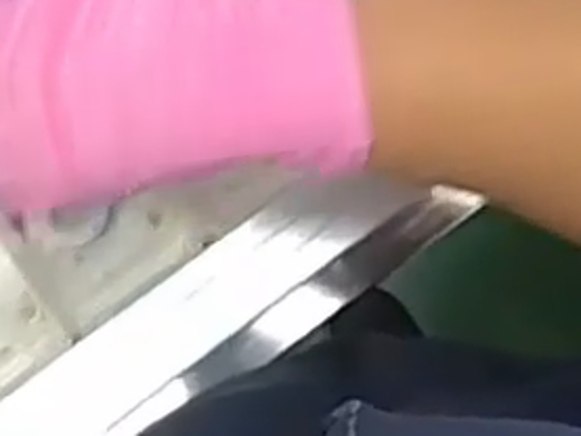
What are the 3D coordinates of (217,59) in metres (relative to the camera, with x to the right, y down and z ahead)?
(-0.017, -0.037, 0.294)

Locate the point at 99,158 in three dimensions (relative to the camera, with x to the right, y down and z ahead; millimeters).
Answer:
(-45, -14, 293)

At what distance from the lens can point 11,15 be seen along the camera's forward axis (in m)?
0.278

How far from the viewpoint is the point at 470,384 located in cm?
53.4

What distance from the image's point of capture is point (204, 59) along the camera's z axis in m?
0.293

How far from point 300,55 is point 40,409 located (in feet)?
0.733

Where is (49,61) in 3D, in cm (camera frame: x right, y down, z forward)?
(-5.4, -3.5, 28.2)

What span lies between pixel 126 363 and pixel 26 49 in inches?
9.27

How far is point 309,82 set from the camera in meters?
0.300

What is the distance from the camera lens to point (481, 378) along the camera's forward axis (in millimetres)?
536

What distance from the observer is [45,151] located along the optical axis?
11.32 inches

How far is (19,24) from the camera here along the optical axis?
27.9 cm

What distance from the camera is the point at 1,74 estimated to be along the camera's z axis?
0.919ft

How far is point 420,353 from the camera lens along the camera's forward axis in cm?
53.9

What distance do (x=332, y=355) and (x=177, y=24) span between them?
0.265 metres
